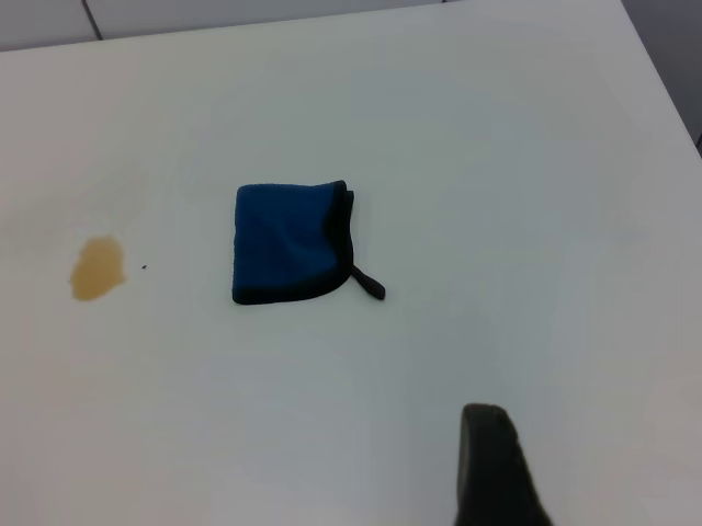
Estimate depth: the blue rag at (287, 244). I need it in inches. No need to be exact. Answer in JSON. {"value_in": 24}
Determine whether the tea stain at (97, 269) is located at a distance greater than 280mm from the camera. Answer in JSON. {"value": true}
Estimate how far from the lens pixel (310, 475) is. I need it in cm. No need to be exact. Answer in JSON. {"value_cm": 48}
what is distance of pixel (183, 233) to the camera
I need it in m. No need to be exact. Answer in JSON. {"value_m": 0.62}
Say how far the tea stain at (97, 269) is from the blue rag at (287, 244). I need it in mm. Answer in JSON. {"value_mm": 174}
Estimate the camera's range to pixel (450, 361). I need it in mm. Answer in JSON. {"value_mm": 527}
